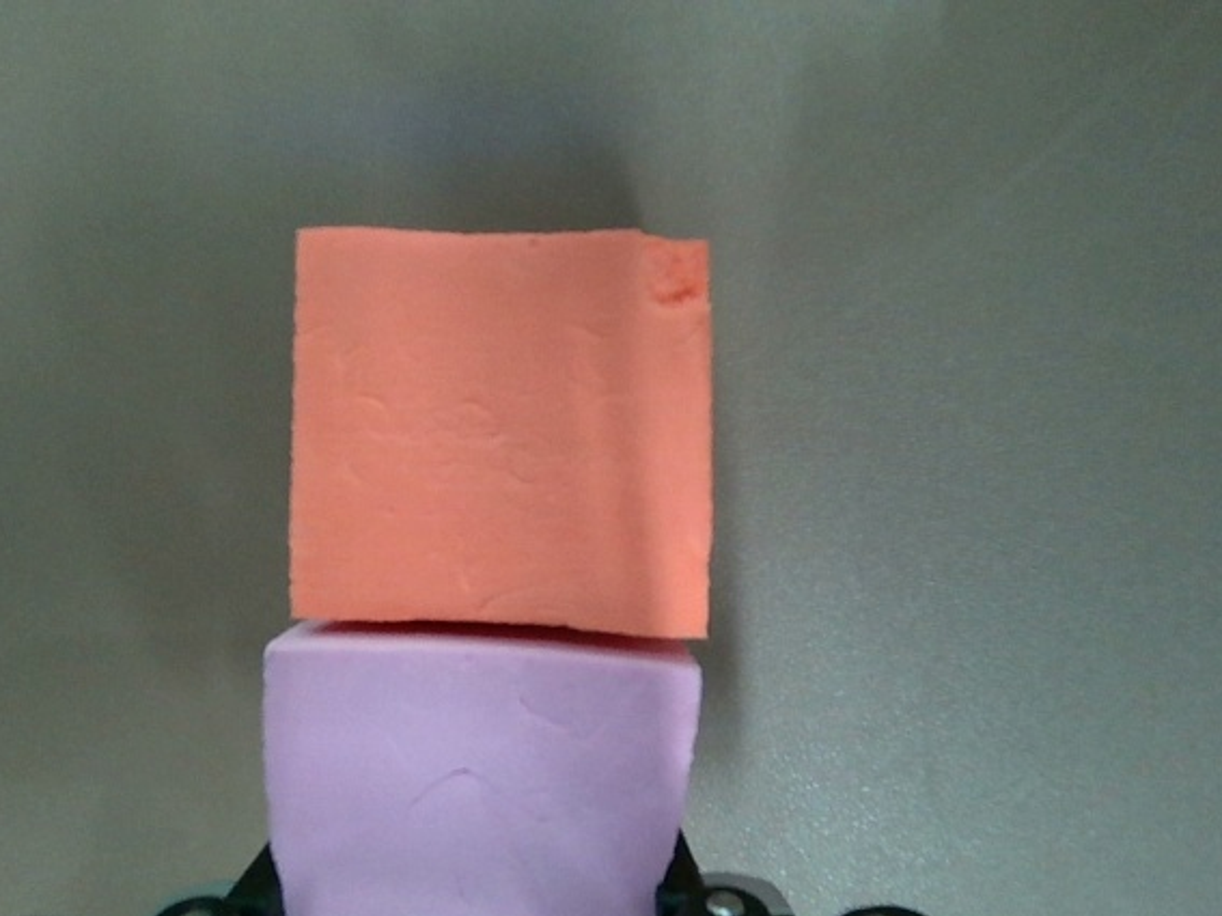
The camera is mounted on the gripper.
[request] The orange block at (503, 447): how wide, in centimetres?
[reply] 6 cm
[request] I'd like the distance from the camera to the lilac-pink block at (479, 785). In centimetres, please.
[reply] 12 cm
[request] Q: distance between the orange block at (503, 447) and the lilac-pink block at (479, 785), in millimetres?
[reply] 48 mm
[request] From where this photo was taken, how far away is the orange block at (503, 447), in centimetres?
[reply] 12 cm
